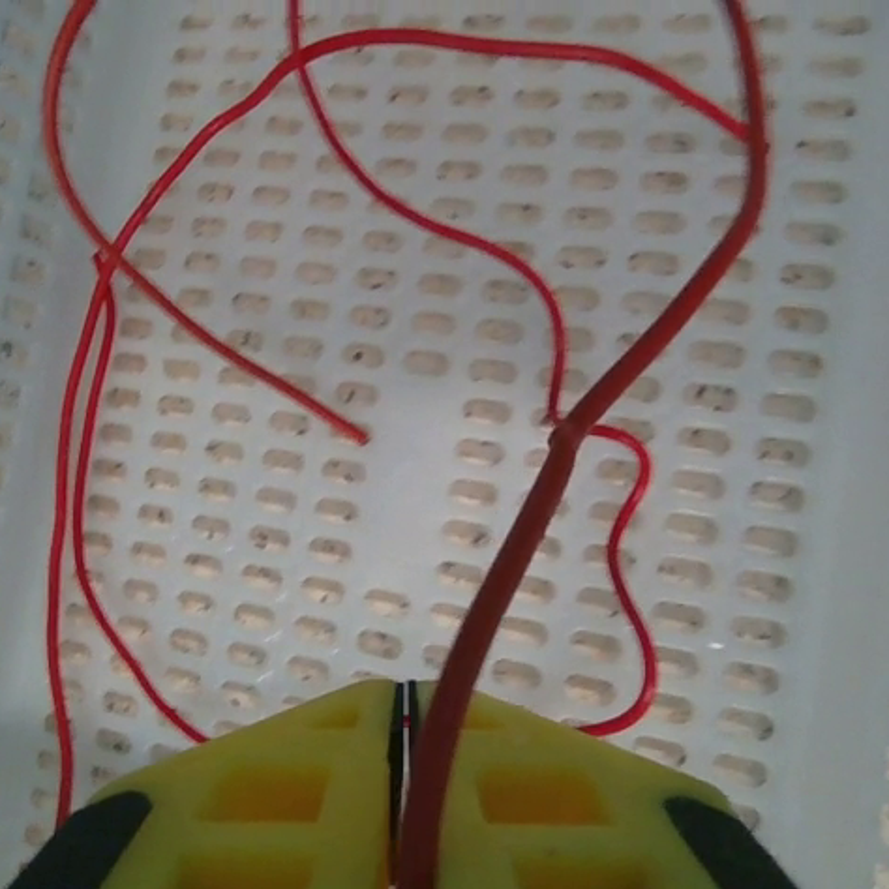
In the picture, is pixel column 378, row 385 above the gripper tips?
Yes.
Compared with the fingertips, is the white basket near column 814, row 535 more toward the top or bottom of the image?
Top.
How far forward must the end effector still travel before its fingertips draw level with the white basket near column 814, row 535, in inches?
2.3 inches.
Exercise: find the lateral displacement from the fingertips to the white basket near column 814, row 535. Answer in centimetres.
8.4 centimetres right.
